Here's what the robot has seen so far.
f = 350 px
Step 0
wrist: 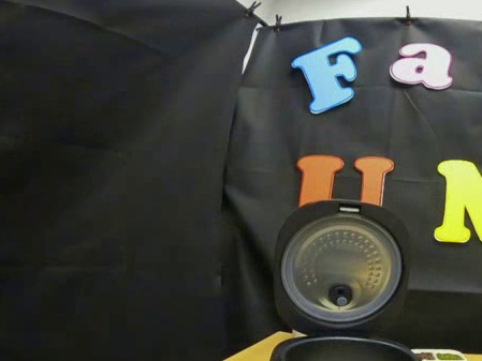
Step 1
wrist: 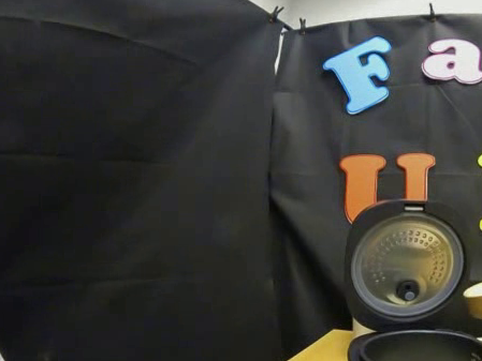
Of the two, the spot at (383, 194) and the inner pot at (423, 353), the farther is the spot at (383, 194).
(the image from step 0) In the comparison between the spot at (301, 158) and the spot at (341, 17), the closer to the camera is the spot at (301, 158).
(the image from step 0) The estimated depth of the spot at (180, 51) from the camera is 108.3 centimeters.
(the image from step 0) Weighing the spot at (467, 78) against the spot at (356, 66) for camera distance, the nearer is the spot at (467, 78).
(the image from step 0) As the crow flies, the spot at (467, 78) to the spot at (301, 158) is 64.7 centimeters.
